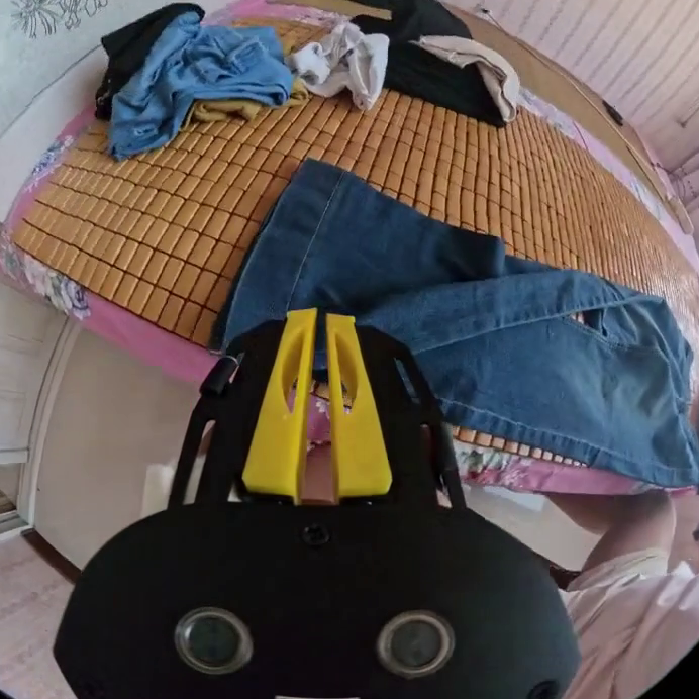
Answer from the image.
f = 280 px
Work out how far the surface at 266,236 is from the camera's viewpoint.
27.9 cm
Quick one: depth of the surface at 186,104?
24.0 cm
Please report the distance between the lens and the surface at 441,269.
31.6 cm
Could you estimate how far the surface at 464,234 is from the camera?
32.5 cm
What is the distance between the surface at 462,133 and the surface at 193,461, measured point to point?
57.8 cm
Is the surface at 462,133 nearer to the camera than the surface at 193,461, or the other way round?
the surface at 193,461
